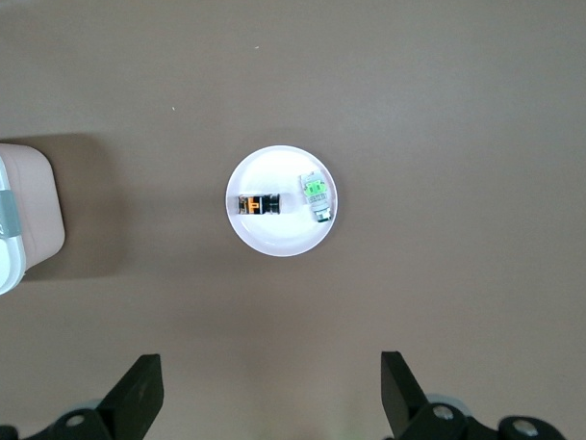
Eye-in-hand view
Operator: how far away is pixel (153, 418) from the camera in this shot
A rough figure will do. Say it as you would aloud.
Robot: Five inches
Operator: At what distance from the camera does pixel (394, 112) appear? A rough figure will do. Say it as you would aloud.
Robot: Twenty-three inches
Operator: depth from camera for pixel (293, 82)
A rough figure will do. Say it as you would aloud.
Robot: Twenty-three inches
Operator: Pixel (233, 84) or pixel (334, 409), farther from camera?
Robot: Pixel (334, 409)
Operator: I want to know how far pixel (156, 297) is from the camera. A rough figure will do. Say it as you would aloud.
Robot: Twenty-seven inches
Operator: Depth estimate for pixel (406, 341), please. A rough figure will do. Say it as you would aloud.
Robot: Twenty-six inches
Operator: Pixel (394, 112) from pixel (233, 84), distance? A rough figure will do. Say it as you would aloud.
Robot: Ten inches
Operator: Pixel (156, 297) to pixel (334, 409), how far? A rough figure will do. Say it as you would aloud.
Robot: Sixteen inches
